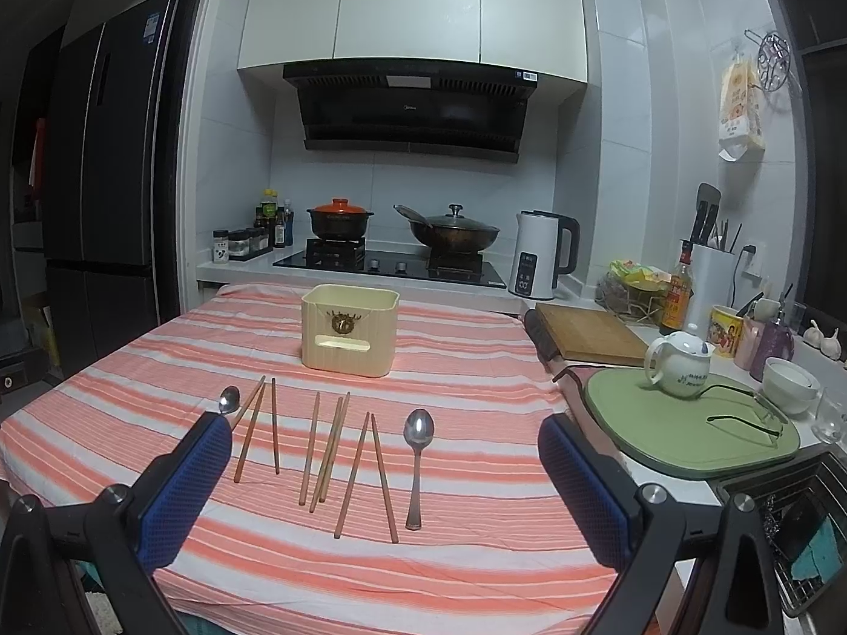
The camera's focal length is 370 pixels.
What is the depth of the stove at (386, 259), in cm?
134.8
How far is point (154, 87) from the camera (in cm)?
92.7
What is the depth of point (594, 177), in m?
0.983
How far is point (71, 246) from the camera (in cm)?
116.8
